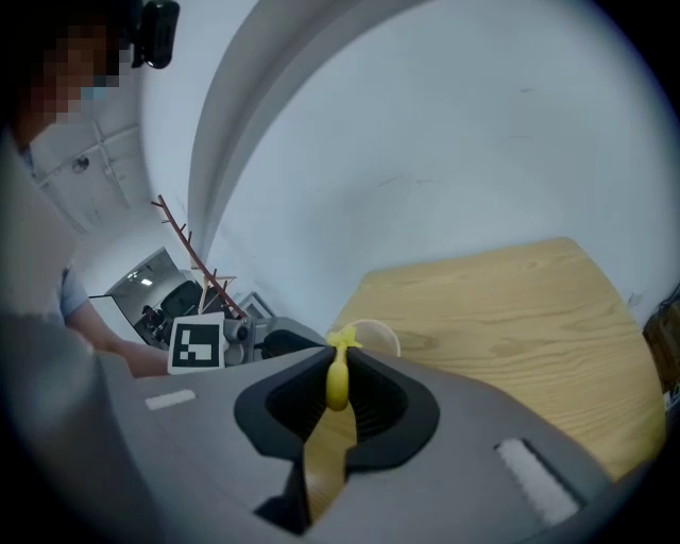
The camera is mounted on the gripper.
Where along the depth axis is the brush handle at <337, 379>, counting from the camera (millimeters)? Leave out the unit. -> 81
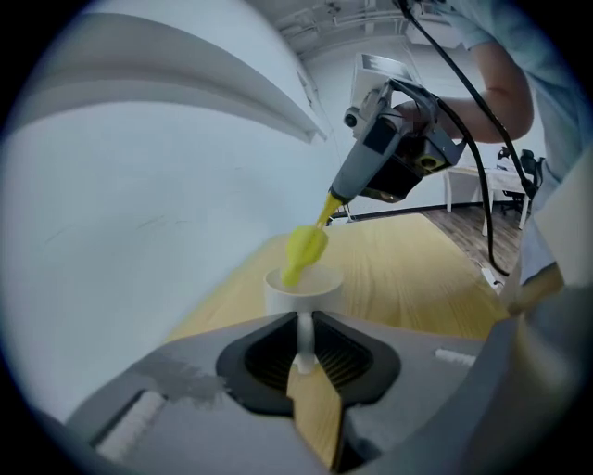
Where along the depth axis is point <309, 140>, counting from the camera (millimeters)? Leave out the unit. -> 1445
